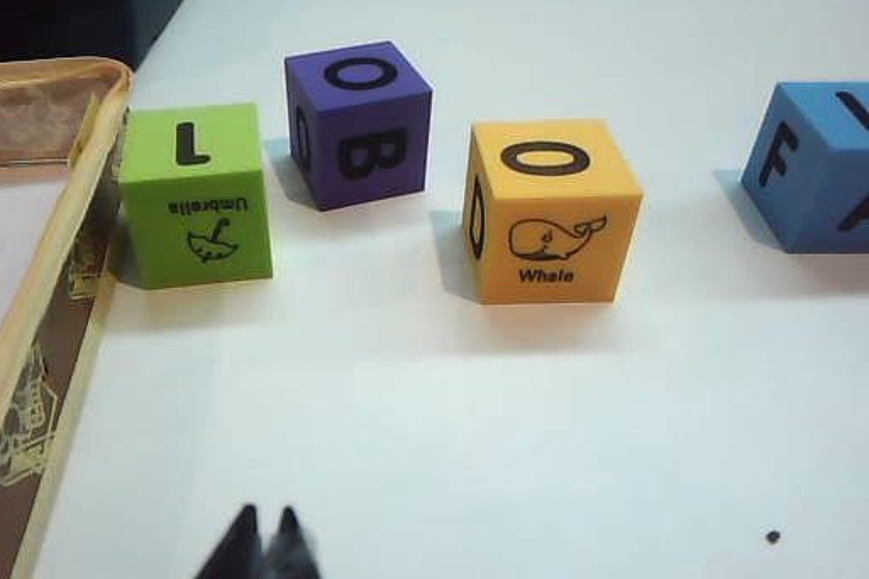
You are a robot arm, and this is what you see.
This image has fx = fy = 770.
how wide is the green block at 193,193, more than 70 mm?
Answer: No.
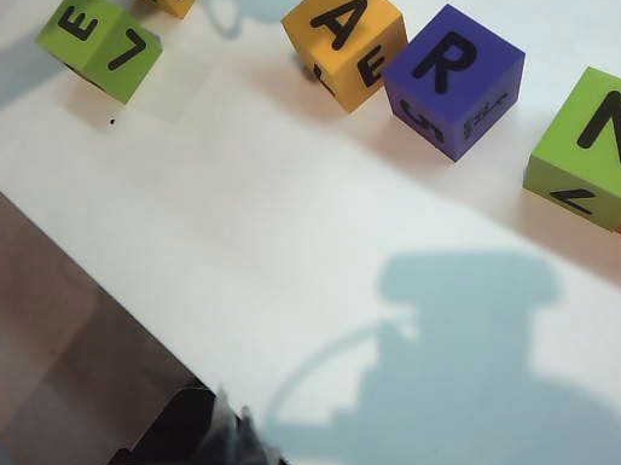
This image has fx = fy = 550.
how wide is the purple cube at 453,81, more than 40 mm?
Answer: Yes.
